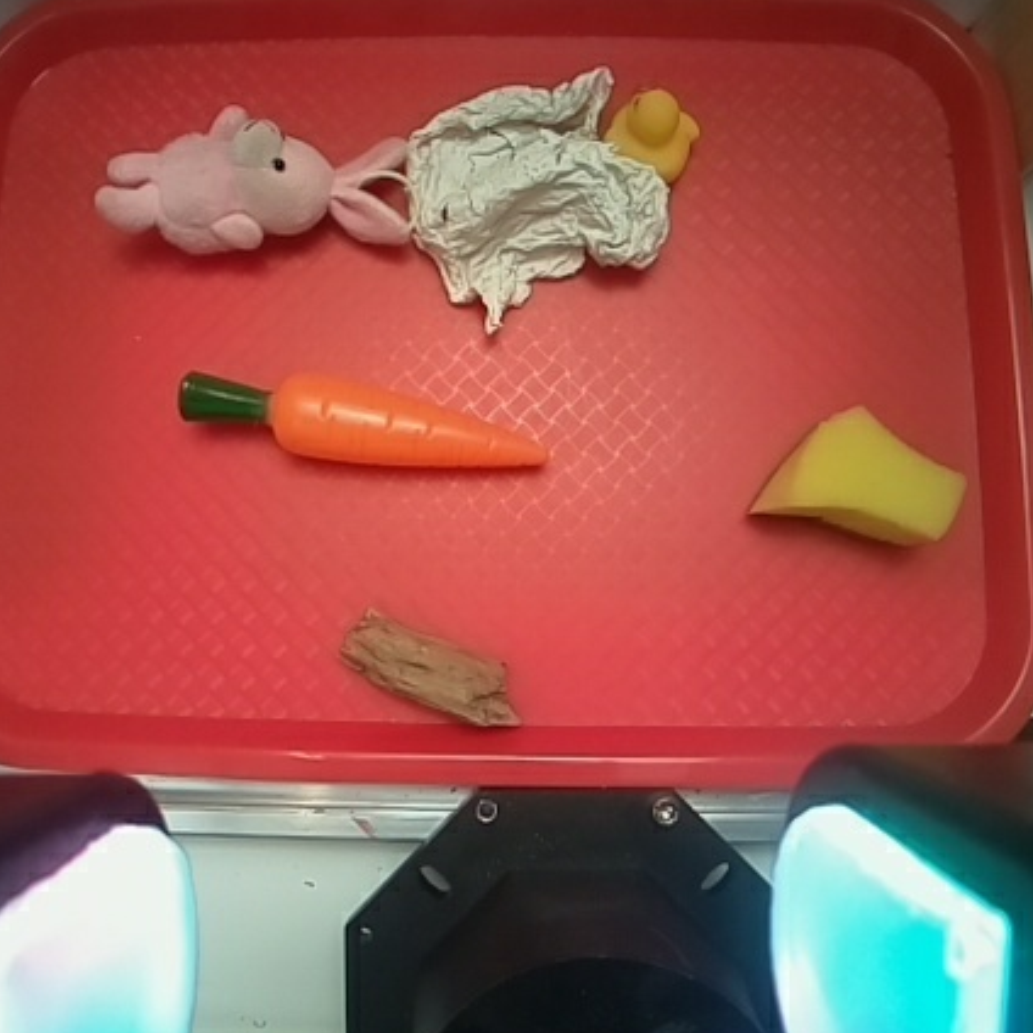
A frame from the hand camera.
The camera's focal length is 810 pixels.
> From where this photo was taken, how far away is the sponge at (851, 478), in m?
0.272 m.
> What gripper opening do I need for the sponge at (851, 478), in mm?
39 mm.
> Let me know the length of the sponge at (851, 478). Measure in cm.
6.3 cm.
